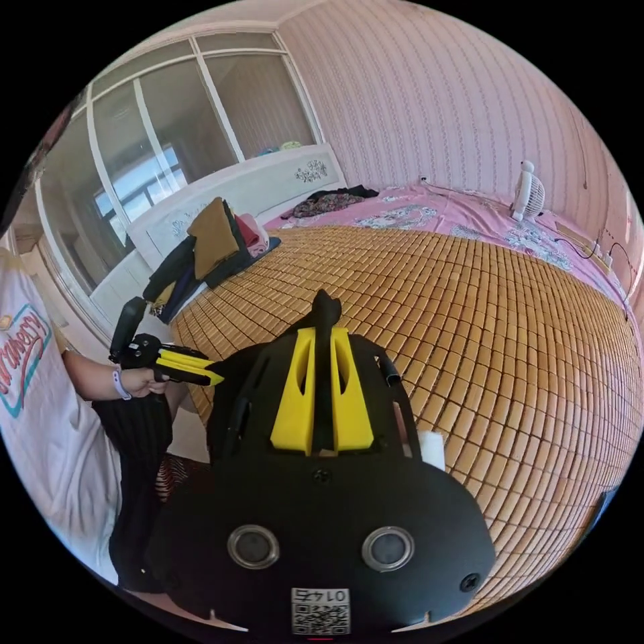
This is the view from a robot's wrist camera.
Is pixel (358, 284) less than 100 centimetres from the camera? Yep
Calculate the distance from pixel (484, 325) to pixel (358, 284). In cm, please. 30.9 centimetres
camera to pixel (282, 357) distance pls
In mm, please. 91 millimetres
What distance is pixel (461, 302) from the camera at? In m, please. 0.331 metres
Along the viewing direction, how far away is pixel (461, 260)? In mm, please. 420 millimetres
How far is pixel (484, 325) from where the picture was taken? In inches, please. 11.1 inches
